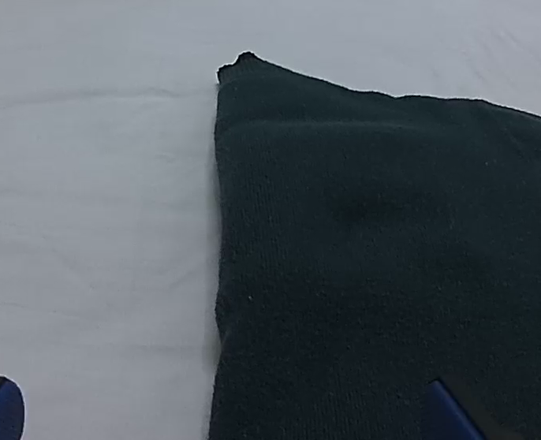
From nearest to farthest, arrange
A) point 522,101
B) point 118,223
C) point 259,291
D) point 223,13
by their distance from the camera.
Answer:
point 259,291 → point 118,223 → point 522,101 → point 223,13

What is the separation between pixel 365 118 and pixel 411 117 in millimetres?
32

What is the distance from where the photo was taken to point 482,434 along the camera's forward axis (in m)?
0.086

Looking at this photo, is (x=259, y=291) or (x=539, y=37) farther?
(x=539, y=37)

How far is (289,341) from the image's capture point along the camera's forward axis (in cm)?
18.0

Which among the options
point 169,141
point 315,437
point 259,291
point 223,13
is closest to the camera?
point 315,437

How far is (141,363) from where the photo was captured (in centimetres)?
20.3

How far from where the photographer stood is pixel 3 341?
20.3cm

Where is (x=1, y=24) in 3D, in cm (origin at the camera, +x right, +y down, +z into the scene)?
(-31.7, -24.1, 48.7)

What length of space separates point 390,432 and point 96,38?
44.3 centimetres

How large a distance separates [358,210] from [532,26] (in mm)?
503

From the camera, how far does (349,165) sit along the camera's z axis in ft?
0.821

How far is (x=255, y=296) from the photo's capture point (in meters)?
0.193

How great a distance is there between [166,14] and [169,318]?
0.385 metres

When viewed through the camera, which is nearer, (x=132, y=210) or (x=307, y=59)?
(x=132, y=210)

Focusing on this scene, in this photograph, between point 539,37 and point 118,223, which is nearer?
point 118,223

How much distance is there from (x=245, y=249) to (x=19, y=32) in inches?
17.01

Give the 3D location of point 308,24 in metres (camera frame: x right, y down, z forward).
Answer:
(0.043, -0.204, 0.477)

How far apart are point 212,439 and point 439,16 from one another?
0.539 m

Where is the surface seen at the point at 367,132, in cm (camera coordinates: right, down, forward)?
(5.6, -5.0, 27.1)

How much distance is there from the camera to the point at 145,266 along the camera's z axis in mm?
243

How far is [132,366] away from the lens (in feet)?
0.662

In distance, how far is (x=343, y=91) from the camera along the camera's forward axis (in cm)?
32.9
